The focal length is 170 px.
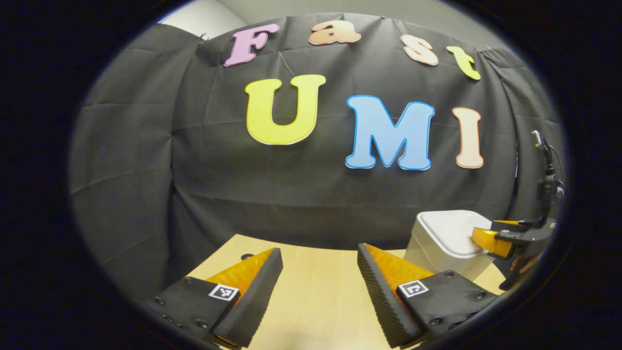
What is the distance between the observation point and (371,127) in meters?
0.652

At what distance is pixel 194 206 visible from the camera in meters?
0.810

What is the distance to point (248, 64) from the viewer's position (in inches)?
26.63

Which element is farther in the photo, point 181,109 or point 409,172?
point 181,109

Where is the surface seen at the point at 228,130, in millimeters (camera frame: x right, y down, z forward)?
(-404, -248, 722)

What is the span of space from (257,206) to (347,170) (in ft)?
1.505

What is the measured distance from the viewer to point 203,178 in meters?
0.775

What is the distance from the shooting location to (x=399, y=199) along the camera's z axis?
67.4cm

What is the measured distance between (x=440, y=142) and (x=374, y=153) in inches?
13.85

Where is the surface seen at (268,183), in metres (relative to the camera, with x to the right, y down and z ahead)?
(-0.191, 0.046, 0.739)

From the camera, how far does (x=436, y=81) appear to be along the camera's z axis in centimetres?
55.2

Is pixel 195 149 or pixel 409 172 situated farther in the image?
pixel 195 149

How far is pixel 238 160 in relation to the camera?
0.735 m

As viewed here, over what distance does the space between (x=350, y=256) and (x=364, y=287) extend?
0.198 m

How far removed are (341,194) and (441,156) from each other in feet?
1.731

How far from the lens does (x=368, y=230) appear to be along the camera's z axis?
713mm

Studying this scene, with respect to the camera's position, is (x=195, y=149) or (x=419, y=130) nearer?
(x=419, y=130)

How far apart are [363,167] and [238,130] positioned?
23.79 inches

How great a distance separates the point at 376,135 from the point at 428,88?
0.434 metres

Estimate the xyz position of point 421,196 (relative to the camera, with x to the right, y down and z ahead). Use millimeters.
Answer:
(515, 114, 654)

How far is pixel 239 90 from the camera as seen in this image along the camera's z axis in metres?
0.696
